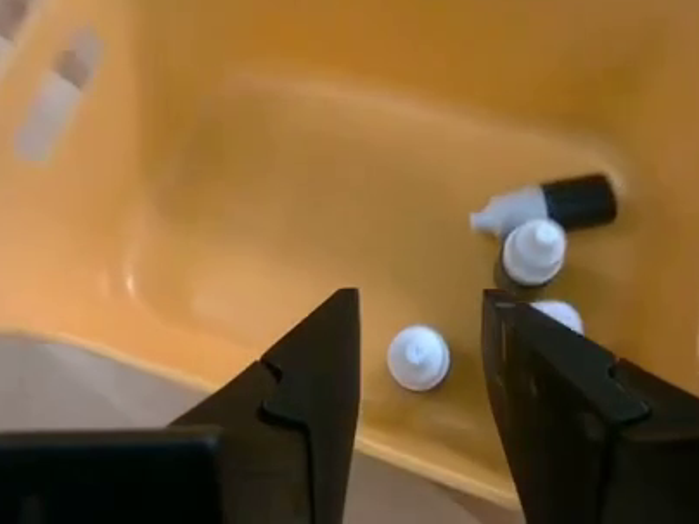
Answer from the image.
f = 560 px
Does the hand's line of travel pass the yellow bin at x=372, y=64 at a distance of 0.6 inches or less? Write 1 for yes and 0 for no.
0
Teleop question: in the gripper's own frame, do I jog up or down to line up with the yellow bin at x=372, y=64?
up
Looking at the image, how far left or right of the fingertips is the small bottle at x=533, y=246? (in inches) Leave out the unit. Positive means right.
1.4
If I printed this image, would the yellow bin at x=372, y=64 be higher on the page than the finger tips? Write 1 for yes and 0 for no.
1
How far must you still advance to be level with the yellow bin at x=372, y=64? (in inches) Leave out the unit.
5.0
